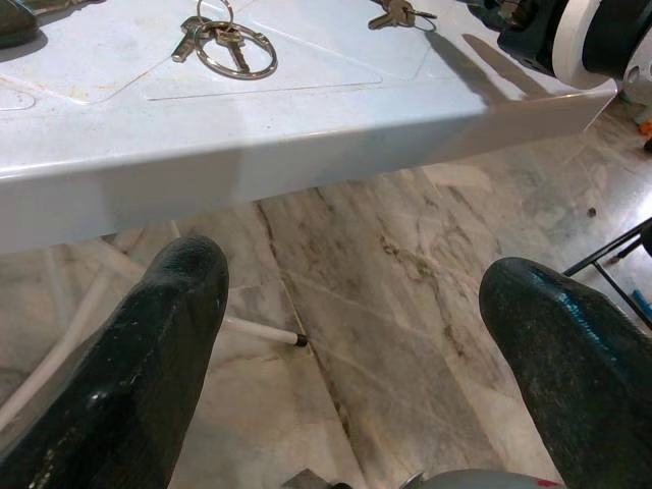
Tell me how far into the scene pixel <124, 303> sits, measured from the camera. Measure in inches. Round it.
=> 3
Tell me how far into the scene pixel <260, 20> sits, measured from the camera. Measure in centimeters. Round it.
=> 24
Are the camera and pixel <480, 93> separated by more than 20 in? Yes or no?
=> No
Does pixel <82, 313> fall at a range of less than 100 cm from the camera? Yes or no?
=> Yes
